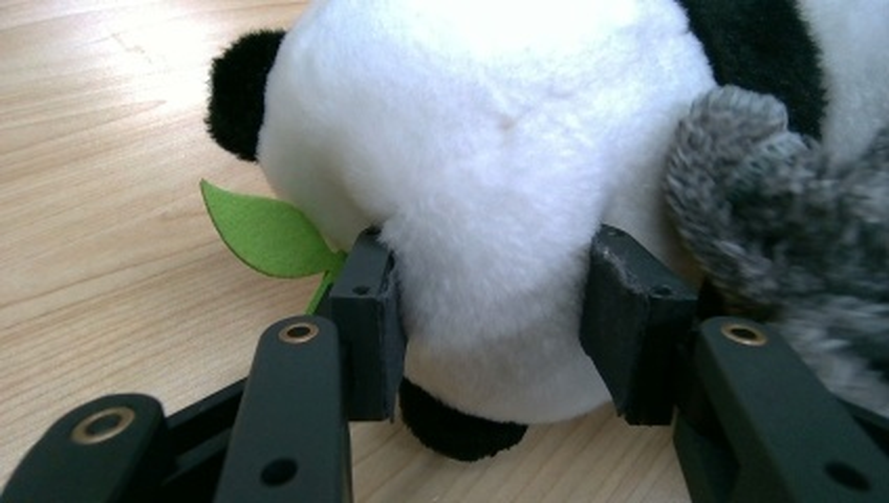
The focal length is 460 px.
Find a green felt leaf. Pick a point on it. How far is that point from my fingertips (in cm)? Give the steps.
Where the fingertips would meet: at (485, 259), depth ≈ 11.2 cm
Green felt leaf: at (265, 233), depth ≈ 12.2 cm
Forward = object depth - fingertip depth = 12.2 - 11.2 = 1.0 cm
Right of the fingertips ≈ -5.8 cm
Down from the fingertips ≈ -0.7 cm
Total distance = sqrt(forward^2 + right^2 + down^2) = sqrt(1.0^2 + (-5.8)^2 + (-0.7)^2) = 5.9 cm
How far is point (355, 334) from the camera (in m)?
0.075
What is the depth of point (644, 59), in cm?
10.5
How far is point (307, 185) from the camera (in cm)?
11.0
